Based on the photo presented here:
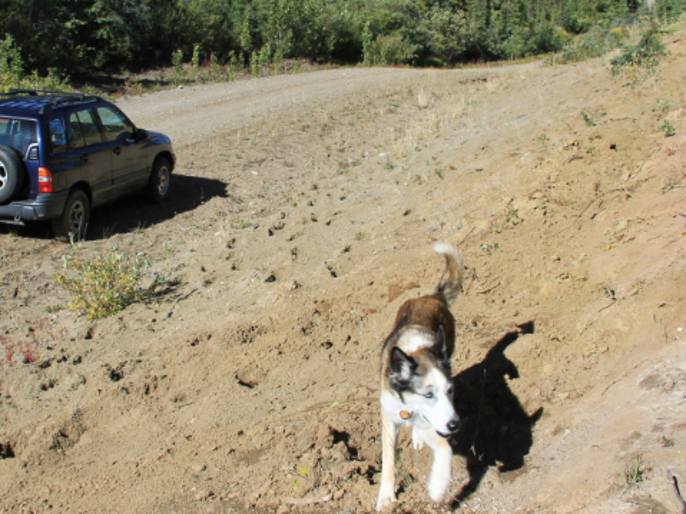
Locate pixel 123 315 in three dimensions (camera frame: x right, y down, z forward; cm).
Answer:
(-240, 63, 882)

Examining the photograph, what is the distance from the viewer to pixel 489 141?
44.3 ft

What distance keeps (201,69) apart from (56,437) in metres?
28.9

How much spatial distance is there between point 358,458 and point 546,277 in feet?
10.2

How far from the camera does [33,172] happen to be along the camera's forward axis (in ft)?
34.0

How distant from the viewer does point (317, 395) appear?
6800 millimetres

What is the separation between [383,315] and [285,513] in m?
3.10

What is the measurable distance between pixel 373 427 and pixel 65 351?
136 inches

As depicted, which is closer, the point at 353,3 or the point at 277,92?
the point at 277,92

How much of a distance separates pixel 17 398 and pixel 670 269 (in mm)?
5646

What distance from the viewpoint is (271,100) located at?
23.3 m

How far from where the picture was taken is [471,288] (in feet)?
27.3

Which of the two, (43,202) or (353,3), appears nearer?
(43,202)

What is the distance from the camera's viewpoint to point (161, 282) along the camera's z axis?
9.63m

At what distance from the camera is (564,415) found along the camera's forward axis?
603cm

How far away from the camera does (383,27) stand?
42.6 meters

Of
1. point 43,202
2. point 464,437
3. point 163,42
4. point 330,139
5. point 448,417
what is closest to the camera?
point 448,417

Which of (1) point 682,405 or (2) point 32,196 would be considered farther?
(2) point 32,196

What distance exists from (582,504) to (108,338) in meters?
5.16

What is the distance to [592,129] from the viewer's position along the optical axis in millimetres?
11439

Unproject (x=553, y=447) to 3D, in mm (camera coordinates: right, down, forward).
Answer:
(1400, 1266, 5715)

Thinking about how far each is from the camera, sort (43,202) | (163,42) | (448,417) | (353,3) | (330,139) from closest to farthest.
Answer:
(448,417) < (43,202) < (330,139) < (163,42) < (353,3)

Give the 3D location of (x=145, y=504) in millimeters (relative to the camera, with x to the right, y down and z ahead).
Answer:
(-1326, 1643, 5495)
